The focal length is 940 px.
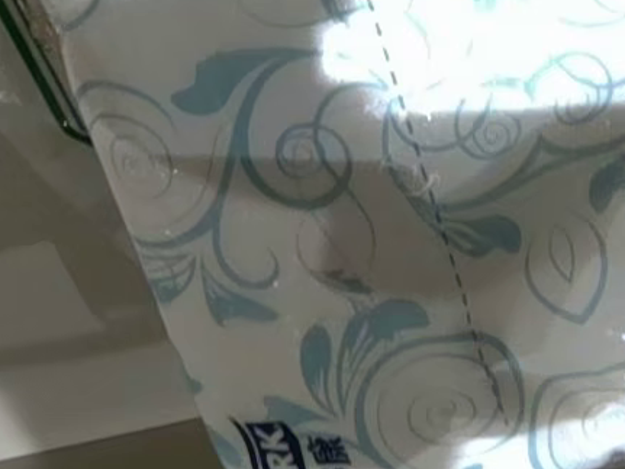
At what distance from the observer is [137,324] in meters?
0.27

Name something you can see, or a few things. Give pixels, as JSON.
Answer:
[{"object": "tissue pack", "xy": [351, 102]}]

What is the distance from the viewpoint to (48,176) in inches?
9.17

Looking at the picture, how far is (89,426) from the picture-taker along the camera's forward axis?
28.3 centimetres

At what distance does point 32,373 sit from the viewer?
271mm

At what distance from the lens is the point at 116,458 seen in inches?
11.03
